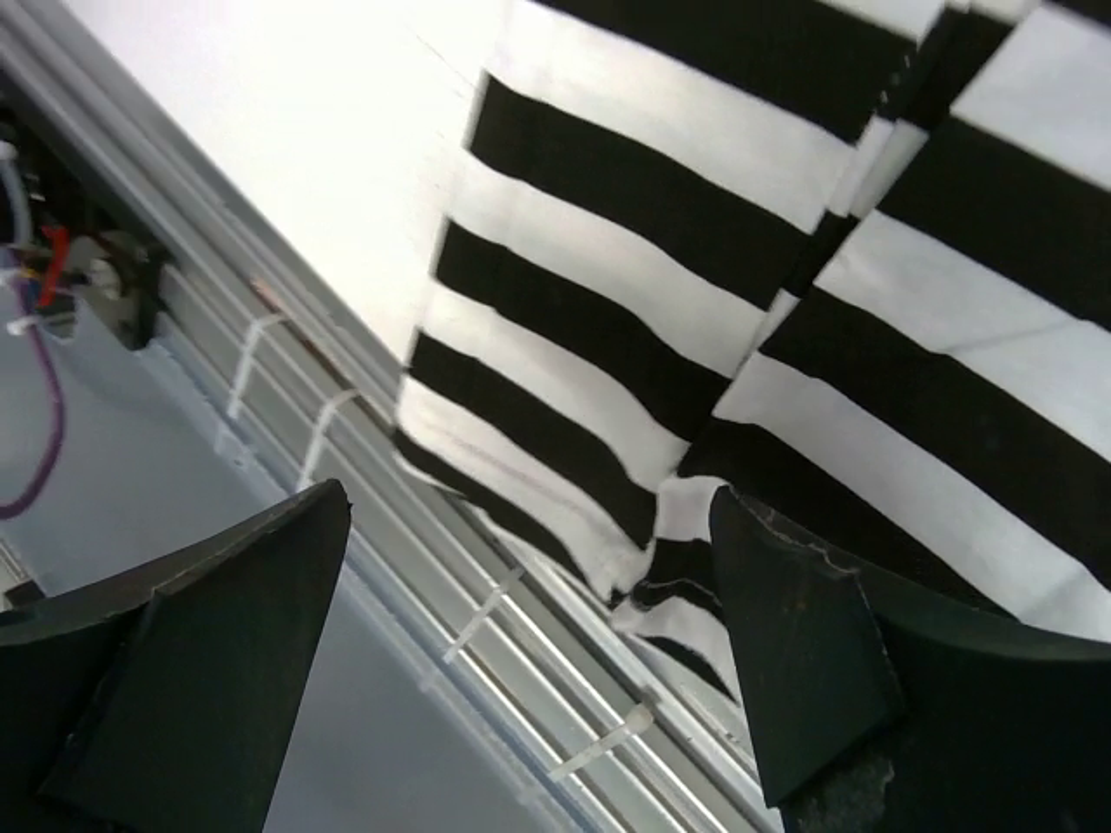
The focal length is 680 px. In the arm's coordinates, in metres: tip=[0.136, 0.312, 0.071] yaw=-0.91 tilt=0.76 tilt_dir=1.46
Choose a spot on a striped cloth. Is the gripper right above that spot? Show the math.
Striped cloth: at (776, 250)
Going straight down, the gripper lands at: (634, 431)
Gap right in the image ≈ 0.033 m
Gap up in the image ≈ 0.052 m
Image right, in the arm's axes = (cos(yaw), sin(yaw)) = (cos(-0.91), sin(-0.91)) = (0.614, -0.790)
Image up, in the arm's axes = (-sin(yaw), cos(yaw)) = (0.790, 0.614)
Move = gap right × image right + gap up × image up = 0.033 × (0.614, -0.790) + 0.052 × (0.790, 0.614) = (0.061, 0.006) m
Target = tip + move = (0.136, 0.312) + (0.061, 0.006) = (0.197, 0.318) m
Distance to move = √(0.061² + 0.006²) = 0.061 m
Lined up (within 0.02 m)? 0.061 ≥ 0.02, so no
